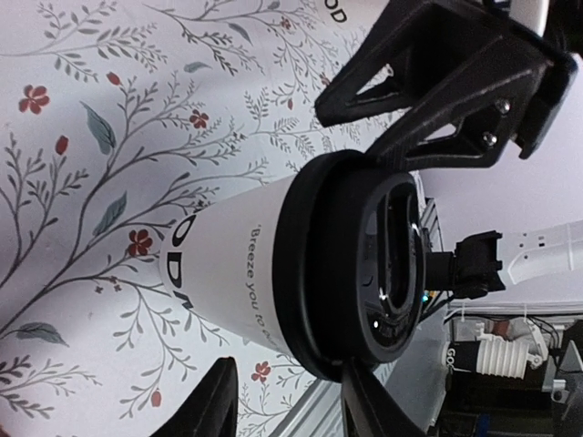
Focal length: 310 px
<question>Find the distance between the spot at (165,271) and the spot at (276,23). Measure in centimetres. Digits only.</question>
<answer>24.6</answer>
<question>For this photo, is the spot at (126,70) or the spot at (219,226) closer to the camera?</question>
<answer>spot at (219,226)</answer>
<question>If I'm looking through this camera, how far away is the spot at (304,204) (centimetres)? Digits only.</question>
<answer>8.8</answer>
<question>Estimate how far from the lens the spot at (363,35) is. Measure in centimetres. Digits only.</question>
<answer>42.3</answer>
<question>how far away is the spot at (363,35) from the spot at (148,300)
Measure in centimetres. Digits only.</question>
<answer>46.5</answer>
<question>which is deeper the spot at (165,271) or the spot at (276,23)</question>
<answer>spot at (276,23)</answer>
